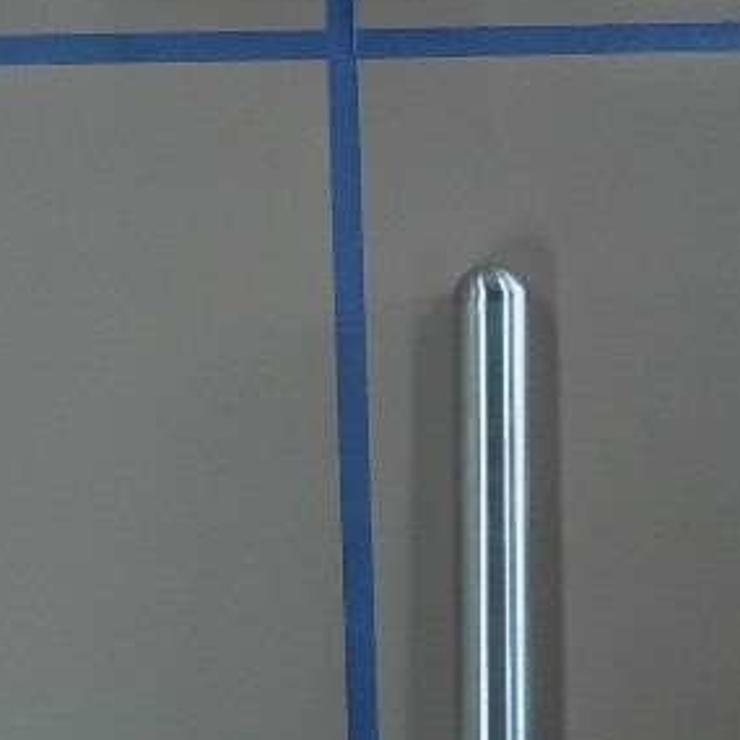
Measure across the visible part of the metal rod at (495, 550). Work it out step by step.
Physical span ~ 2.0 cm
Edge pixels: (460, 550), (525, 550)
Span in pixels = 525 - 460 = 65 px
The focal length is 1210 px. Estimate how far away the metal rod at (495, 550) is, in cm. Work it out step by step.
Distance from the camera = focal length * physical span / span in pixels = 1210 * 2.0 / 65 = 37.2 cm
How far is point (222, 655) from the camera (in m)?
0.384
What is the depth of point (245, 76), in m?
0.389
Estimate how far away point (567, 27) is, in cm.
39.6
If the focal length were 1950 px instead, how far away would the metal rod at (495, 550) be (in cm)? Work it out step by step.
Distance from the camera = focal length * physical span / span in pixels = 1950 * 2.0 / 65 = 60.0 cm
